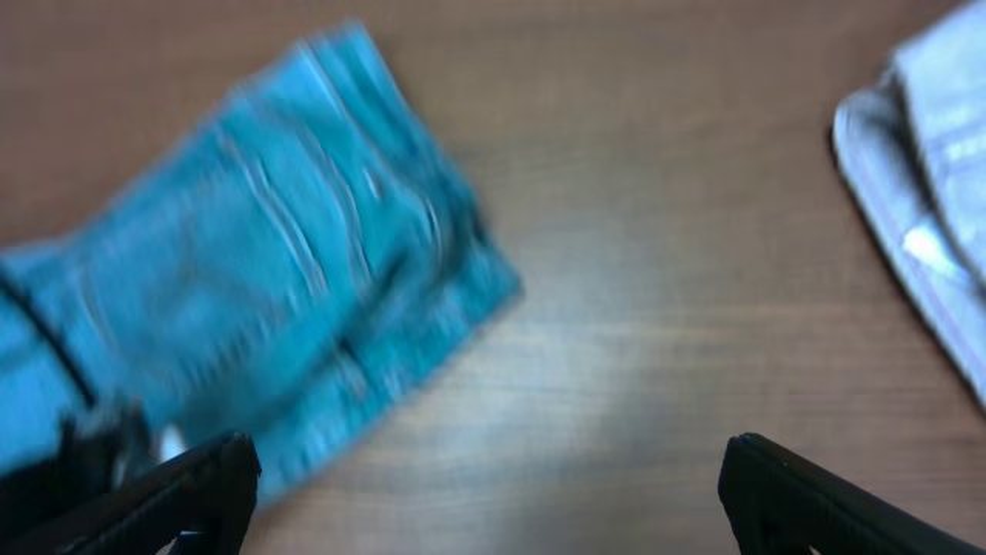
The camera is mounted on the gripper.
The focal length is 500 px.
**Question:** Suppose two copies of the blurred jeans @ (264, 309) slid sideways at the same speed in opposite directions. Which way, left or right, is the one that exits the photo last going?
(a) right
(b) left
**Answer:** (a)

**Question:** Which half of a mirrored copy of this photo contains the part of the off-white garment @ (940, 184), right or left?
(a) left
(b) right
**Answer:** (a)

